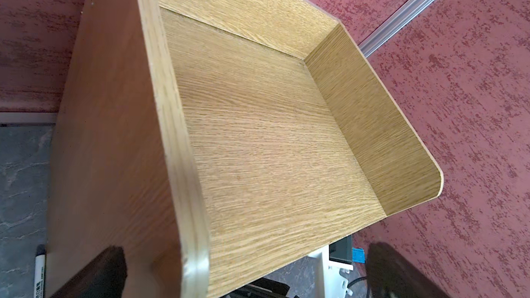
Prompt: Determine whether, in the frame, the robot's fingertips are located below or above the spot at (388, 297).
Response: above

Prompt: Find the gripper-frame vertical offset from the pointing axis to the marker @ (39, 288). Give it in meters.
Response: 0.250 down

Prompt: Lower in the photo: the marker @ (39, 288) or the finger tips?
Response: the marker @ (39, 288)

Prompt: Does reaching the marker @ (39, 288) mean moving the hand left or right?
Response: left

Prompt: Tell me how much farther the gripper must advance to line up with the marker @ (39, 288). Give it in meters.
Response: 0.135

